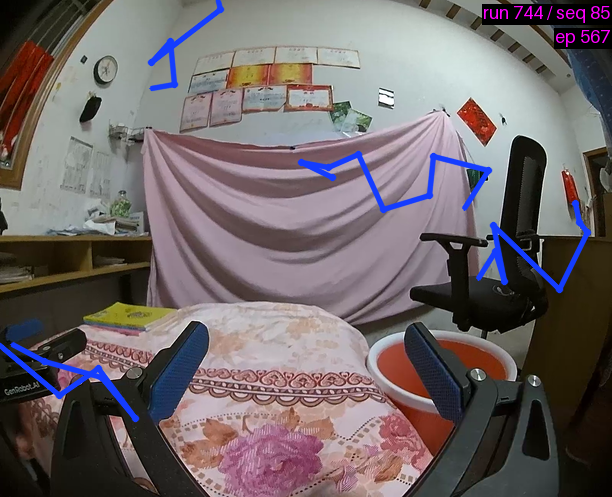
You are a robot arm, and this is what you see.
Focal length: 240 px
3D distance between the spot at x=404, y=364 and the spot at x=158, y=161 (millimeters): 1411
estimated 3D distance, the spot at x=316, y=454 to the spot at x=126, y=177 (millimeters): 1672
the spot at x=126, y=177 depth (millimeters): 1143
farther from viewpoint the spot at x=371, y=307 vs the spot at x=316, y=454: spot at x=371, y=307
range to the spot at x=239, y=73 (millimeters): 1140
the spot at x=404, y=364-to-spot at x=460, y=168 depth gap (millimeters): 711
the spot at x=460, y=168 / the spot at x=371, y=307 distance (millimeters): 1004
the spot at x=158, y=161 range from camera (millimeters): 1052
